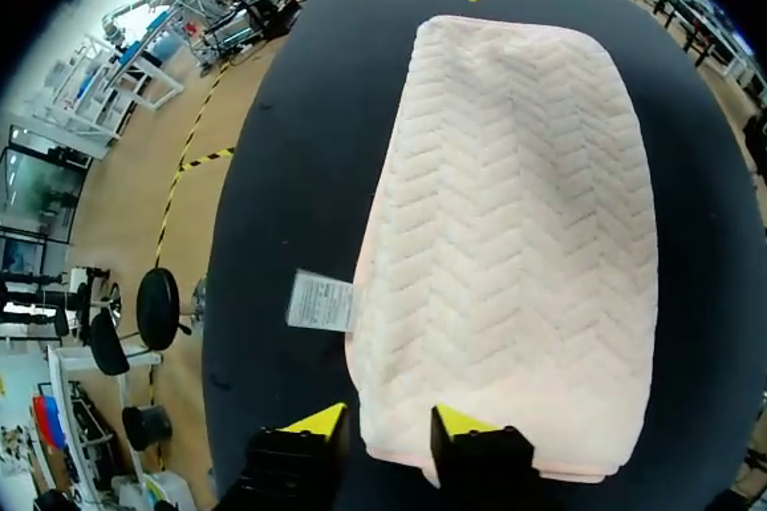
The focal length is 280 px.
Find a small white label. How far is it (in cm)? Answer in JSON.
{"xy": [323, 300], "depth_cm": 16.9}
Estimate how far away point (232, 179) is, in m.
0.209
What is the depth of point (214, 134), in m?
1.162
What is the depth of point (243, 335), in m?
0.191
